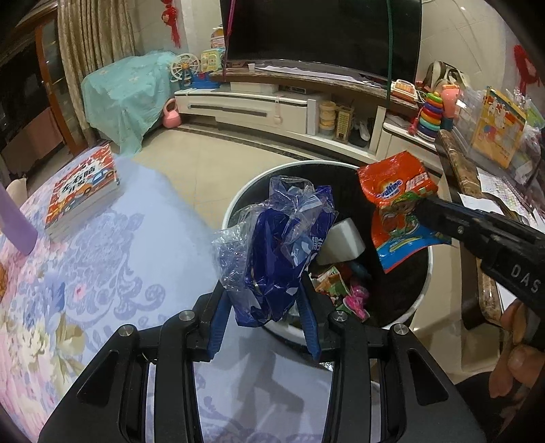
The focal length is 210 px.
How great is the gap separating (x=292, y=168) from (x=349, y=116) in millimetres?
958

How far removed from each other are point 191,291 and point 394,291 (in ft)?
0.672

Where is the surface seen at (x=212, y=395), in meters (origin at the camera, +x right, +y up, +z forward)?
(-0.036, -0.127, 0.114)

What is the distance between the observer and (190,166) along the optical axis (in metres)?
1.204

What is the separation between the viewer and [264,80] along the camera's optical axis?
3.288 ft

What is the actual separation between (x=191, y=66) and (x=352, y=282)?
6.056ft

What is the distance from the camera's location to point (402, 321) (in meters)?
0.113

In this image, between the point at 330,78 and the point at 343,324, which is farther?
the point at 330,78

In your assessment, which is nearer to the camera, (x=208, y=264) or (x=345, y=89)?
(x=208, y=264)

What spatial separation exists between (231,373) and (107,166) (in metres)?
0.365

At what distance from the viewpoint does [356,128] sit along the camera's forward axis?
3.435 feet

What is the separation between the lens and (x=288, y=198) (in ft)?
0.360

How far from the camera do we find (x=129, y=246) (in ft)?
0.665

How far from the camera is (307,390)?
0.115 meters

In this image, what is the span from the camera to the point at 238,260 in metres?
0.086

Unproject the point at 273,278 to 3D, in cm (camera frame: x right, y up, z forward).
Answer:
(0.4, -2.2, 8.2)

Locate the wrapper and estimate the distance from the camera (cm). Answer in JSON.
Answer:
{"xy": [399, 204], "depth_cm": 12.3}

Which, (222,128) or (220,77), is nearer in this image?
(220,77)
